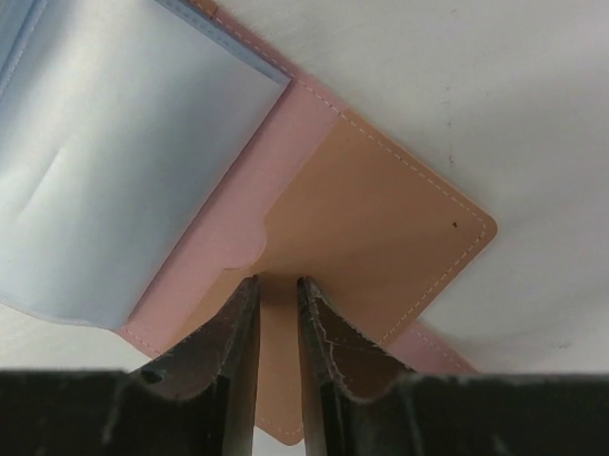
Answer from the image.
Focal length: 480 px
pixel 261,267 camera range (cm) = 15
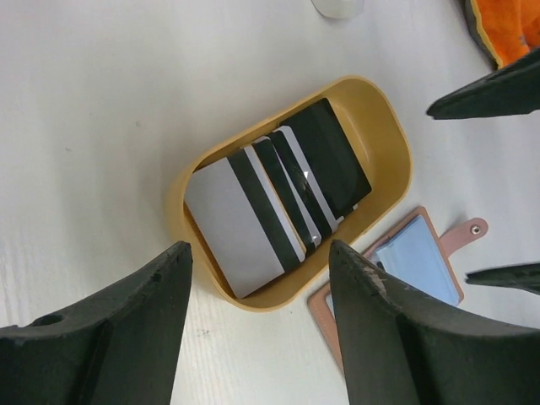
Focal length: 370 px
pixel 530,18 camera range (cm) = 45
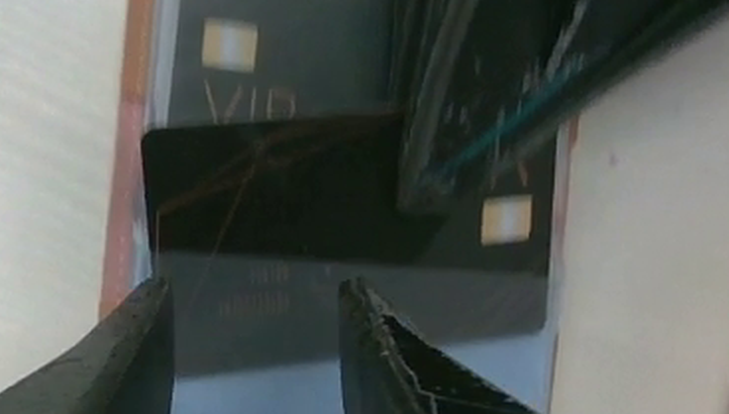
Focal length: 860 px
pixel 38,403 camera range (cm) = 9
